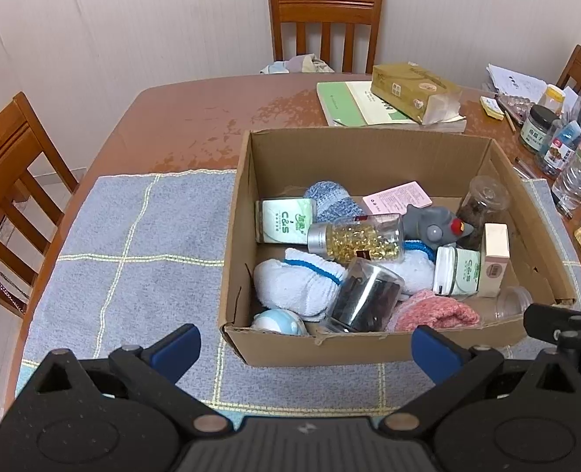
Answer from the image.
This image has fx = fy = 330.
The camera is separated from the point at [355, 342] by 20.4 cm.
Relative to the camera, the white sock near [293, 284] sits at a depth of 29.0 cm.
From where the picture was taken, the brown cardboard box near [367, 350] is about 22.6 cm away.
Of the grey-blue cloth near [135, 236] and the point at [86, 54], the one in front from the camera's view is the grey-blue cloth near [135, 236].
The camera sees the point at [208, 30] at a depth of 100.1 cm.
